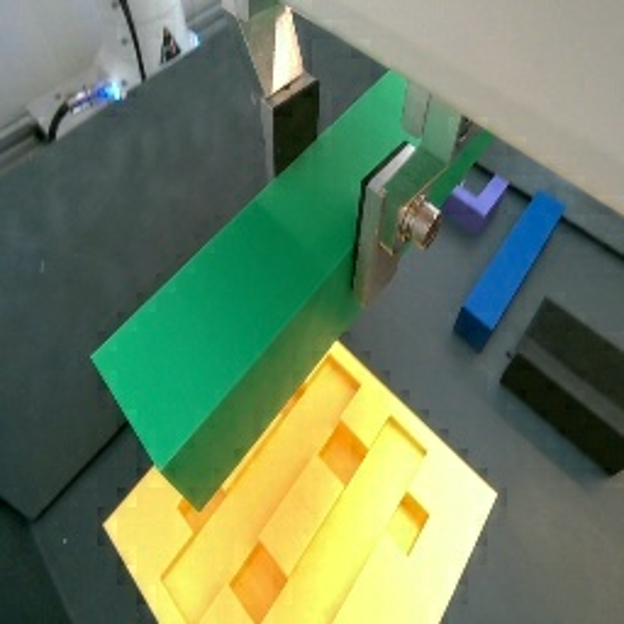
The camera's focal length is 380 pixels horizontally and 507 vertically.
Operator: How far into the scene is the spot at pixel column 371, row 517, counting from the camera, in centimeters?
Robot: 31.6 cm
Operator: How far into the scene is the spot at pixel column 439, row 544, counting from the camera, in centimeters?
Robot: 29.8 cm
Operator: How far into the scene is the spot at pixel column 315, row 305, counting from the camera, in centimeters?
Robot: 12.0 cm
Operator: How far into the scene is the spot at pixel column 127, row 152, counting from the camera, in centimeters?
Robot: 38.9 cm
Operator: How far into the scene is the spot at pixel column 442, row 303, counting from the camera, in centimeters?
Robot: 46.7 cm
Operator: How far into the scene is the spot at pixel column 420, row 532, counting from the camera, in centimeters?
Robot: 32.2 cm
